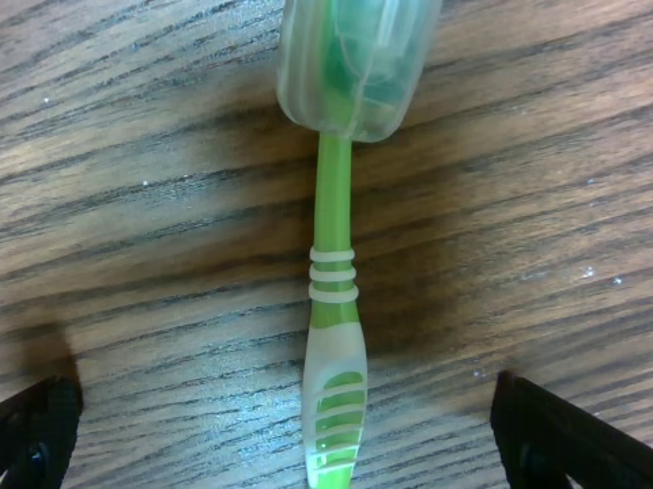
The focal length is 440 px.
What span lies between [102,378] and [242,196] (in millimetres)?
51

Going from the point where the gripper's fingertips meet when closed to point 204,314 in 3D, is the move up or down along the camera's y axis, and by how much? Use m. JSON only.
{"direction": "up", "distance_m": 0.020}

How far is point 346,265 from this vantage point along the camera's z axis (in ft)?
0.267

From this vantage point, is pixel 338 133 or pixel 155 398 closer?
pixel 338 133

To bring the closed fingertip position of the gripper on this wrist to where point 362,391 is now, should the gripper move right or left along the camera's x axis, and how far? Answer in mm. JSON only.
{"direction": "right", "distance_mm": 17}

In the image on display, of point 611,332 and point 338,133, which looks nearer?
point 338,133

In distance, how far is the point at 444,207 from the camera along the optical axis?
8.7 cm

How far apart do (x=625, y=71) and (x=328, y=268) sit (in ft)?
0.205

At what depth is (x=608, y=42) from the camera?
0.081m

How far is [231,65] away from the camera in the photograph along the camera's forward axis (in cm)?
7.5

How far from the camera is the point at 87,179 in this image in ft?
0.257

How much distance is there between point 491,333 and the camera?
0.317 ft

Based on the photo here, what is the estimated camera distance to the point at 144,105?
0.076m

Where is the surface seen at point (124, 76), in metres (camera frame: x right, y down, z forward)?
(-0.035, -0.030, 0.074)

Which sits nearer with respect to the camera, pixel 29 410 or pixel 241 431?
pixel 29 410

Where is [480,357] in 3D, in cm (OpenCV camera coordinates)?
(3.3, 2.4, 9.8)

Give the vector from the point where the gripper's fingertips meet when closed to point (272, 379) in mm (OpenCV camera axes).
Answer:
(-1, -5, 1)

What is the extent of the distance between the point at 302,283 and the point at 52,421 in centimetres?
5.7

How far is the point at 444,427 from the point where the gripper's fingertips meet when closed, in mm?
38

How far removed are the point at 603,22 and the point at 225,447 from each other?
112 millimetres

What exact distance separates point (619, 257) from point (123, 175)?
0.098 meters

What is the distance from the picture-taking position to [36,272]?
0.271ft

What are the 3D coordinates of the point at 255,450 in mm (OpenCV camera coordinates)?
(-17, 48, 101)

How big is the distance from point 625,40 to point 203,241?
83 mm

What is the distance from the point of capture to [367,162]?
0.083 meters
